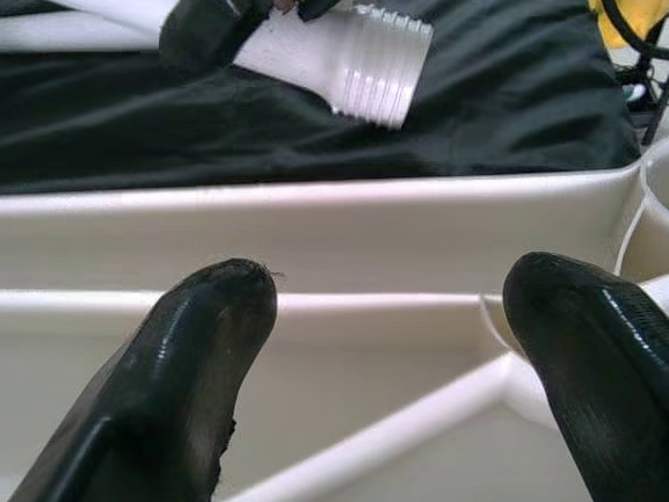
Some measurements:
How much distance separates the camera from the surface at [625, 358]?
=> 0.062 meters
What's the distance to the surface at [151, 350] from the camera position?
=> 0.063 meters
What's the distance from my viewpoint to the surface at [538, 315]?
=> 0.088 meters
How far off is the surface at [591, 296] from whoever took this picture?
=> 0.070 meters
